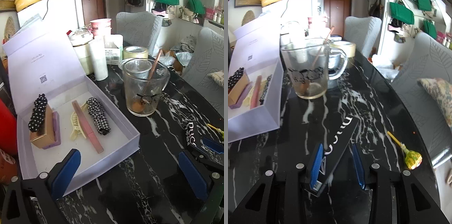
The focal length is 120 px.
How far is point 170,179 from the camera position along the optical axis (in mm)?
171

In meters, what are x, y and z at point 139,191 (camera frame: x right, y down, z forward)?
(0.042, 0.137, 0.168)

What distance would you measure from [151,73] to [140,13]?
641 mm

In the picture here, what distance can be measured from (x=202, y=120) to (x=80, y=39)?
0.414 metres

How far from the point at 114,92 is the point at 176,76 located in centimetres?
23.0

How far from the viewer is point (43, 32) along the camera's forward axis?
0.286 m

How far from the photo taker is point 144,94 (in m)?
0.208

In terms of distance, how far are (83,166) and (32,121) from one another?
0.421 feet

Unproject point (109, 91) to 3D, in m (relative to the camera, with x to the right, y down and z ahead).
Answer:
(-0.008, -0.058, 0.339)

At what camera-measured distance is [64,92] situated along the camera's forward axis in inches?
11.93

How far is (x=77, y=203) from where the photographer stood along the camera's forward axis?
16.4 cm

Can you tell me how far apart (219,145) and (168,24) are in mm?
2171

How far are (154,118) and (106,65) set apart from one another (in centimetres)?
22.6

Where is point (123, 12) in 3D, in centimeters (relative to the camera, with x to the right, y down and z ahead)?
(4.9, -70.2, 62.5)

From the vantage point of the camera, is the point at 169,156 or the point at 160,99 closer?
the point at 169,156

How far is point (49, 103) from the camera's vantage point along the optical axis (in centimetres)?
29.5

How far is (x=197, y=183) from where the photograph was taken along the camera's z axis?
0.191 feet

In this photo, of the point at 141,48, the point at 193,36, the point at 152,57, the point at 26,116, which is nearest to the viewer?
the point at 26,116

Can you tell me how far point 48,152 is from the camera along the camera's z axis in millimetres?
232

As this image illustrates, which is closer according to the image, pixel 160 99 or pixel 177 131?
pixel 177 131

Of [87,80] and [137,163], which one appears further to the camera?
[87,80]

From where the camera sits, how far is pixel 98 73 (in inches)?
14.41

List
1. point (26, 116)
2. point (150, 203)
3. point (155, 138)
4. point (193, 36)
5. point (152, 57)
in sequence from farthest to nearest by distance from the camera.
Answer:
point (193, 36), point (152, 57), point (26, 116), point (155, 138), point (150, 203)
